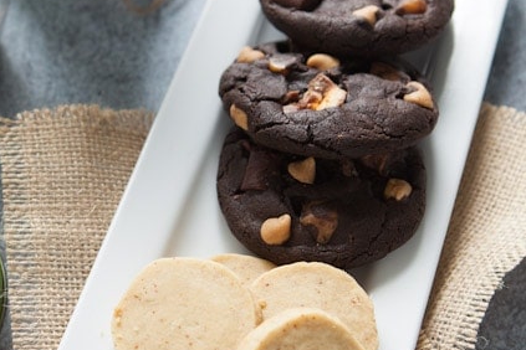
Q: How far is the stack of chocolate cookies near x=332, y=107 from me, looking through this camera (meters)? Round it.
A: approximately 0.68 m
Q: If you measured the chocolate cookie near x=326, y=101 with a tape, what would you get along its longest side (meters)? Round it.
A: approximately 0.08 m
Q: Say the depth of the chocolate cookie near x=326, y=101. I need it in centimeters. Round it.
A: approximately 69 cm
